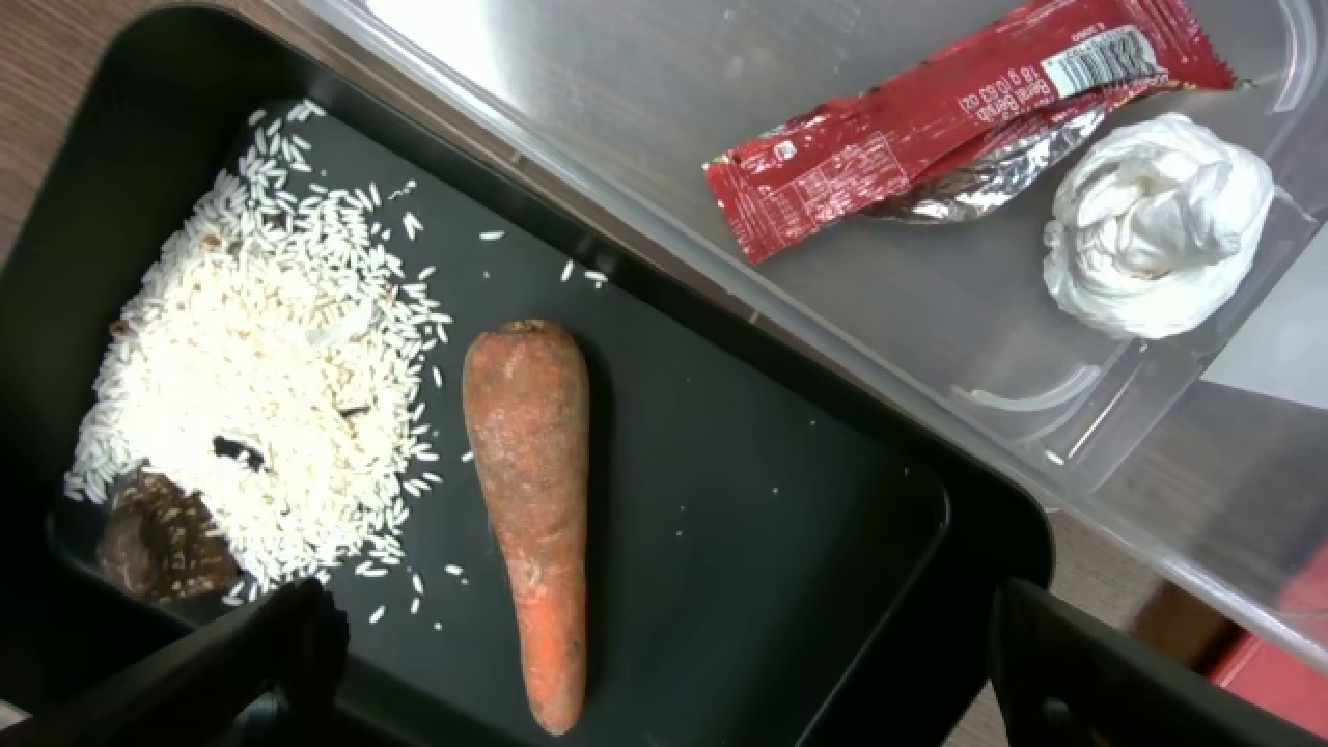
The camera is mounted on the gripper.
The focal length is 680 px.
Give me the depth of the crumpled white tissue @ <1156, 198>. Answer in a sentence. Looking through the camera, the crumpled white tissue @ <1156, 198> is about 16.0 centimeters away.
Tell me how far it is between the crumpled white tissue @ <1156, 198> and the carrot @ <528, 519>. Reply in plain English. Straight-line distance, the crumpled white tissue @ <1156, 198> to the carrot @ <528, 519>: 17.7 centimeters.
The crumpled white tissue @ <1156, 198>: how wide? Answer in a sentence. A grasp on the crumpled white tissue @ <1156, 198> requires a jaw opening of about 4.8 centimeters.
